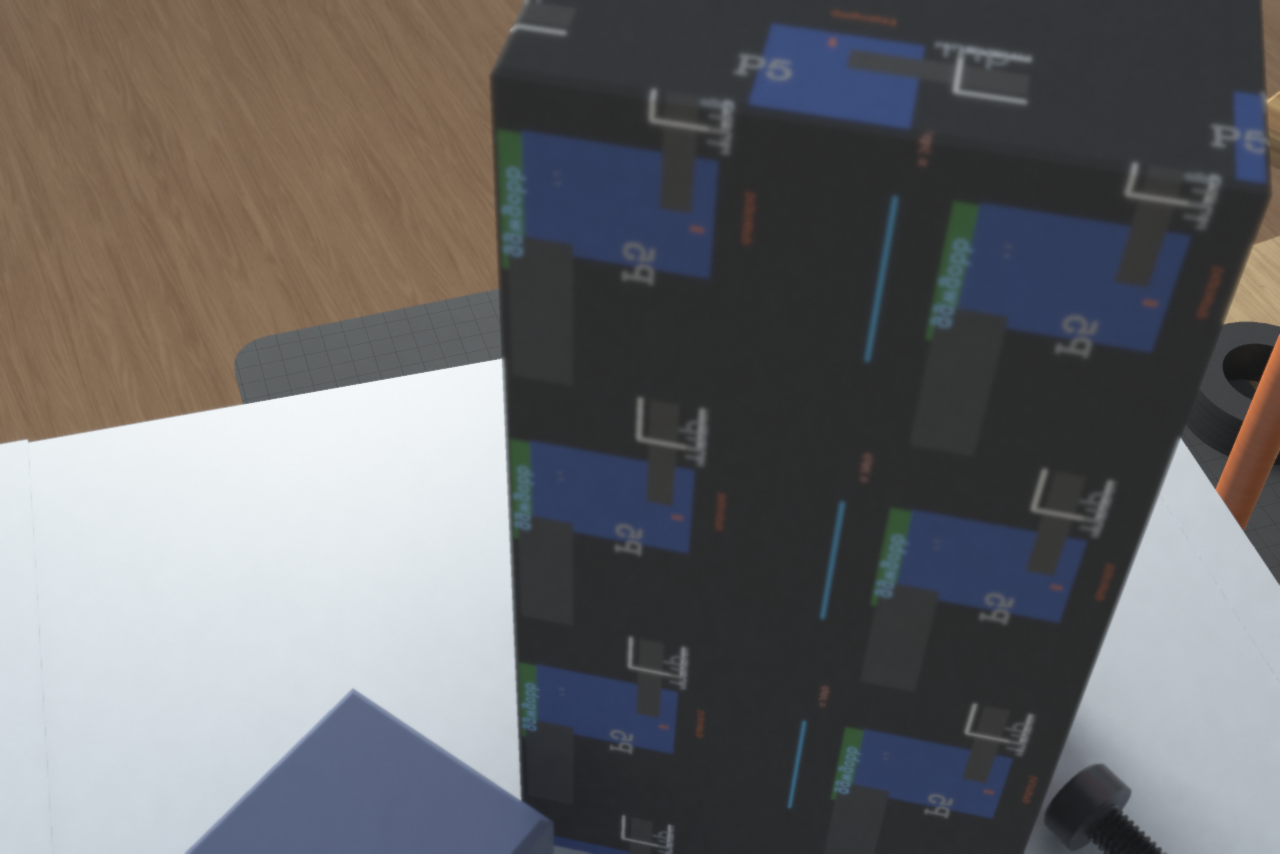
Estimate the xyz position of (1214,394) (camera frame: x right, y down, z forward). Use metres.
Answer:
(0.208, -0.012, 0.627)

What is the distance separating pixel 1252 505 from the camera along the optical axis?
0.430 m

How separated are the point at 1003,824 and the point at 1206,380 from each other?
1.314 ft

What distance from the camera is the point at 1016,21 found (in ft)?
0.639

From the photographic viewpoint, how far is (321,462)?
1.197 feet

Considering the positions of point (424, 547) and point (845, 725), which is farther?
point (424, 547)

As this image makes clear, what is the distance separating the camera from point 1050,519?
0.217 metres

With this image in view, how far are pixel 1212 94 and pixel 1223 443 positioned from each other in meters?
0.470

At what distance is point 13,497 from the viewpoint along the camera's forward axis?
1.166 feet

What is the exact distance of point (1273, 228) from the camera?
210.1 centimetres

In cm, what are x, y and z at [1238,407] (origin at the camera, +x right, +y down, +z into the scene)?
(21.5, -0.7, 62.3)

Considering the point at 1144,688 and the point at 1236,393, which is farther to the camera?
the point at 1236,393

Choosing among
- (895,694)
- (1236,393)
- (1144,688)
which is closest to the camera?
(895,694)

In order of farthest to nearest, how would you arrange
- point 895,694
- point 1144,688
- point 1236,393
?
point 1236,393 > point 1144,688 > point 895,694

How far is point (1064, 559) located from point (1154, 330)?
0.135 ft

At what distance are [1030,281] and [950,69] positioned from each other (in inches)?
0.98

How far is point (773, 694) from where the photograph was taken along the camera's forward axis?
257 millimetres

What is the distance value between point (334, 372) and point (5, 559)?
30.8cm

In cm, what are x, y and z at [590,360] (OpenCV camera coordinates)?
(-0.6, -0.8, 21.5)

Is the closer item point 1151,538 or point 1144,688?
point 1144,688

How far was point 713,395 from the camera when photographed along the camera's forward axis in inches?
8.44

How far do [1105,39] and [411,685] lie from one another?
0.188 m

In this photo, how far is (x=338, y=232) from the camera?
80.64 inches
